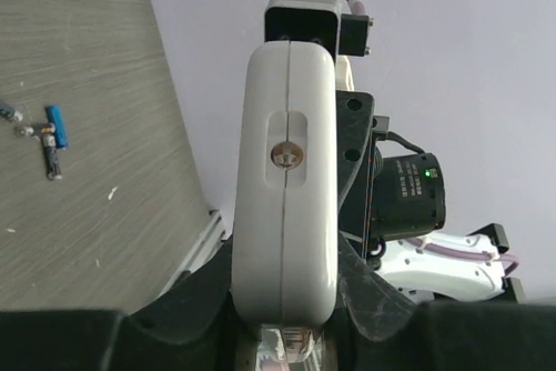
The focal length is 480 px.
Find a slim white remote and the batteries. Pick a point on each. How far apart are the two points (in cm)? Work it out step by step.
Slim white remote: at (284, 202), depth ~ 8.6 cm
Batteries: at (54, 126), depth ~ 46.6 cm
Gap in the image plane ~ 23.8 cm
Depth gap = 46.6 - 8.6 = 38.0 cm
Total distance = sqrt(gap in the image plane**2 + depth gap**2) = sqrt(23.8**2 + 38.0**2) = 44.8 cm
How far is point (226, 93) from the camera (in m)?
0.826
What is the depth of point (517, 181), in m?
0.841
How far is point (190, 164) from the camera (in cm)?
82.2
